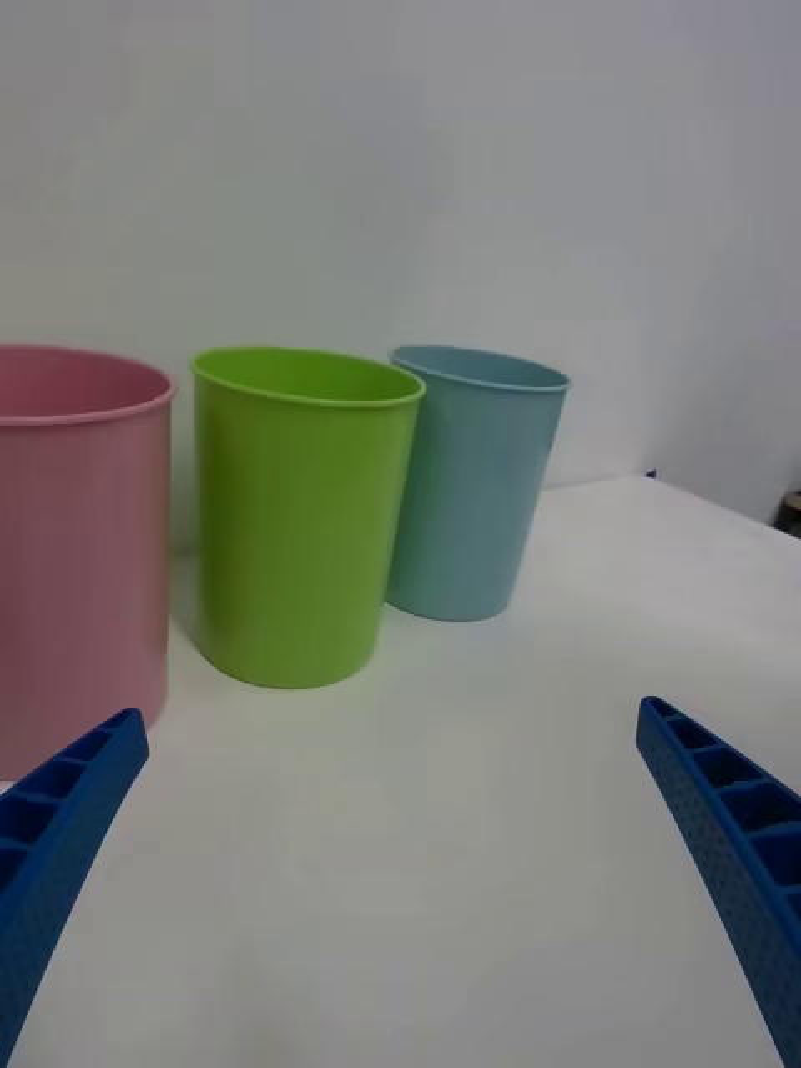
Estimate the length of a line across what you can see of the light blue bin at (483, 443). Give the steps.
Real size: about 25.8 cm
Opposite edges: (477, 620), (480, 351)
Size in the image = sqrt((480 - 477)^2 + (620 - 351)^2) = 269 px
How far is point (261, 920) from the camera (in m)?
0.319
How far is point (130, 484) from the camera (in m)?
0.340
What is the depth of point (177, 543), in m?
0.638
